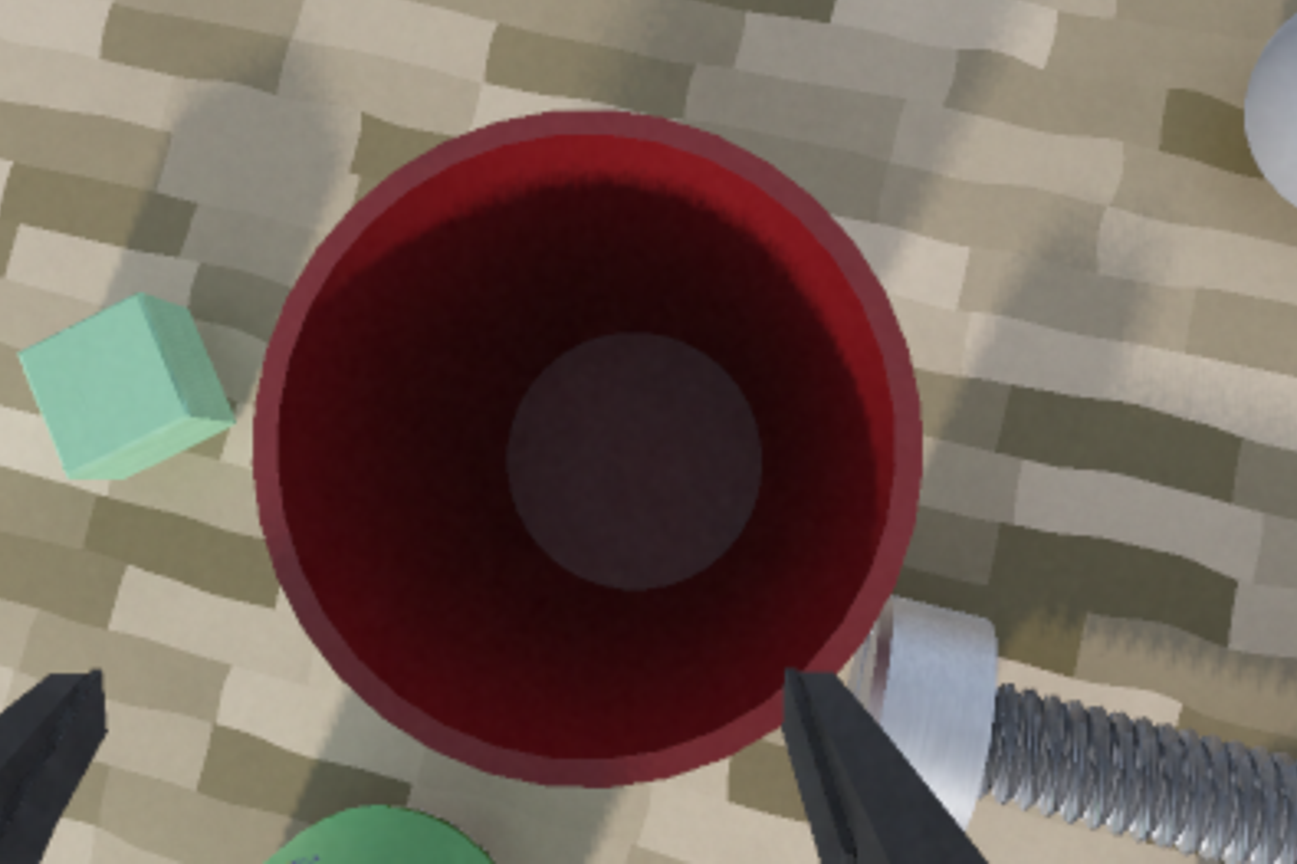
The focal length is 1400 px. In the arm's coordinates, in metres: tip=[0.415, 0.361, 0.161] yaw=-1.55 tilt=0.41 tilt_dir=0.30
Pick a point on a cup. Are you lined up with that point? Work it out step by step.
Cup: pixel (586, 448)
Spot straight below the gripper: (550, 620)
Gap right in the image ≈ 0.002 m
Gap up in the image ≈ 0.028 m
Image right, in the arm's axes = (cos(yaw), sin(yaw)) = (cos(-1.55), sin(-1.55)) = (0.021, -1.000)
Image up, in the arm's axes = (-sin(yaw), cos(yaw)) = (1.000, 0.021)
Move = gap right * image right + gap up * image up = 0.002 * (0.021, -1.000) + 0.028 * (1.000, 0.021) = (0.028, -0.001) m
New position = tip + move = (0.415, 0.361) + (0.028, -0.001) = (0.443, 0.360) m
Length of the move = sqrt(0.028^2 + (-0.001)^2) = 0.028 m
Lined up (within 0.02 m)? 0.028 >= 0.02, so no
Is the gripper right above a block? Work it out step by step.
Block: pixel (126, 389)
Spot straight below the gripper: (550, 620)
Gap right in the image ≈ -0.079 m
Gap up in the image ≈ 0.038 m
Image right, in the arm's axes = (cos(yaw), sin(yaw)) = (cos(-1.55), sin(-1.55)) = (0.021, -1.000)
Image up, in the arm's axes = (-sin(yaw), cos(yaw)) = (1.000, 0.021)
Move = gap right * image right + gap up * image up = -0.079 * (0.021, -1.000) + 0.038 * (1.000, 0.021) = (0.036, 0.080) m
New position = tip + move = (0.415, 0.361) + (0.036, 0.080) = (0.451, 0.441) m
Length of the move = sqrt(0.036^2 + 0.080^2) = 0.088 m
Lined up (within 0.02 m)? 0.088 >= 0.02, so no
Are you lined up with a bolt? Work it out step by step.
Bolt: pixel (1157, 770)
Spot straight below the gripper: (550, 620)
Gap right in the image ≈ 0.095 m
Gap up in the image ≈ -0.024 m
Image right, in the arm's axes = (cos(yaw), sin(yaw)) = (cos(-1.55), sin(-1.55)) = (0.021, -1.000)
Image up, in the arm's axes = (-sin(yaw), cos(yaw)) = (1.000, 0.021)
Move = gap right * image right + gap up * image up = 0.095 * (0.021, -1.000) + (-0.024) * (1.000, 0.021) = (-0.022, -0.096) m
New position = tip + move = (0.415, 0.361) + (-0.022, -0.096) = (0.393, 0.265) m
Length of the move = sqrt((-0.022)^2 + (-0.096)^2) = 0.098 m
Lined up (within 0.02 m)? 0.098 >= 0.02, so no
